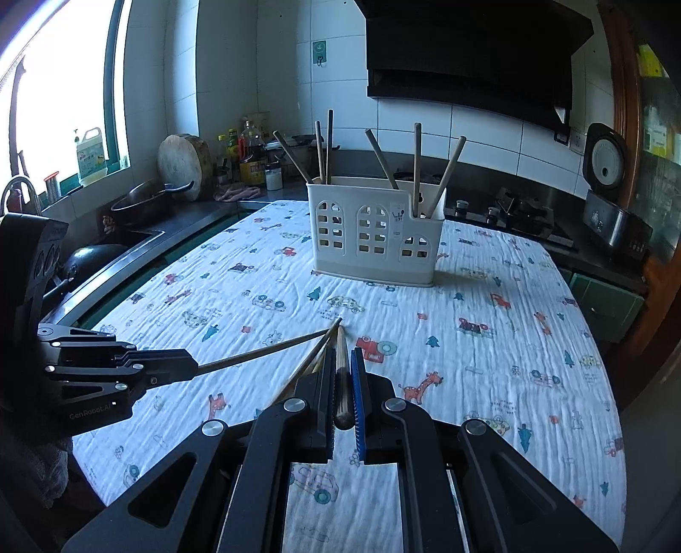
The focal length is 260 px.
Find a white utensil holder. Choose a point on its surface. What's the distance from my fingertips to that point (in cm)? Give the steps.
Where the fingertips would meet: pixel (341, 362), depth ≈ 12.9 cm
White utensil holder: pixel (367, 235), depth ≈ 36.0 cm
Ahead = object depth - fingertip depth = 36.0 - 12.9 = 23.1 cm
Right of the fingertips ≈ 3.8 cm
Down from the fingertips ≈ -11.3 cm
Total distance = √(ahead² + right² + down²) = √(23.1² + 3.8² + (-11.3)²) = 26.0 cm
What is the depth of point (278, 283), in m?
0.40
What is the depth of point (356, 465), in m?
0.18
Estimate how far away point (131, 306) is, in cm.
35.0
